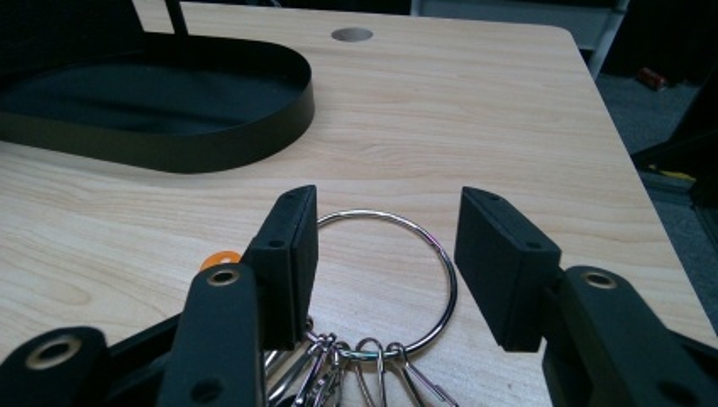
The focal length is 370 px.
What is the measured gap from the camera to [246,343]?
53 mm

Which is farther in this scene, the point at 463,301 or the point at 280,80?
the point at 280,80

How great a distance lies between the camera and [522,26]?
0.449 meters

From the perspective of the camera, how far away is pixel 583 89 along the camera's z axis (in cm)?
32.5

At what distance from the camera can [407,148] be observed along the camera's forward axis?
0.260 metres

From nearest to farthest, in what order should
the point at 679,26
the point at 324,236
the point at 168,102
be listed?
1. the point at 324,236
2. the point at 168,102
3. the point at 679,26

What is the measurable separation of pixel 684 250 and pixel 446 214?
1.168m

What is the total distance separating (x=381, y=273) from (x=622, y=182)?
0.555 ft

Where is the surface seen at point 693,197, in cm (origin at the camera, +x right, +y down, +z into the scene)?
(102.2, -1.7, 111.4)

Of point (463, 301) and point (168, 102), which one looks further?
point (168, 102)

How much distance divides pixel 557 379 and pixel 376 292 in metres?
0.112

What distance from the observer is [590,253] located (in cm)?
18.9

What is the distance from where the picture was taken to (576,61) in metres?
0.367

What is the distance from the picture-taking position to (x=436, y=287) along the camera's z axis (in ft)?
0.574

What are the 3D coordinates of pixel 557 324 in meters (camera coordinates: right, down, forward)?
(0.038, 0.023, 0.069)

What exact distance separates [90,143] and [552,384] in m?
0.287

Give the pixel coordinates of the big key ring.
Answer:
(398, 280)

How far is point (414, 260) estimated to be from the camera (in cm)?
18.7
